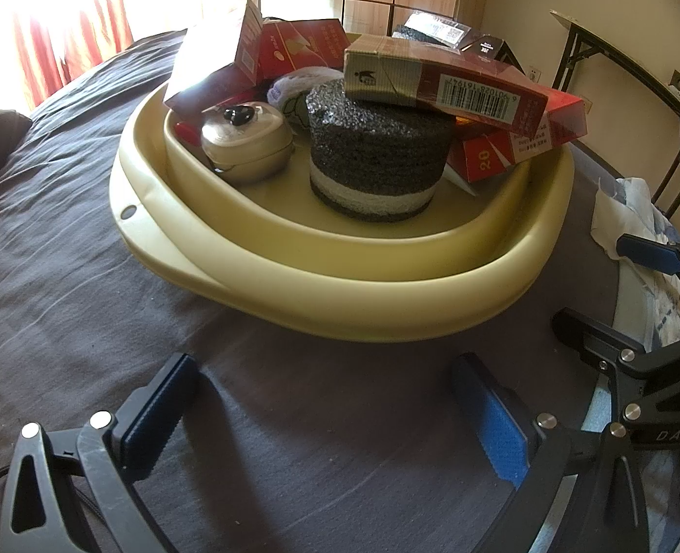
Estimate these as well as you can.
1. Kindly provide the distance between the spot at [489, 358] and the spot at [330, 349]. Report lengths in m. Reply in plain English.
The vector from the spot at [489, 358] to the spot at [330, 349] has a length of 0.077 m.
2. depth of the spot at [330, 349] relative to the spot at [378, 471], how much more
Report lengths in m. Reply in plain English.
Relative to the spot at [378, 471], the spot at [330, 349] is further back by 0.028 m.
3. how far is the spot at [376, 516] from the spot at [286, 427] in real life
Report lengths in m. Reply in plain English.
From the spot at [286, 427] to the spot at [376, 516] it is 0.052 m.
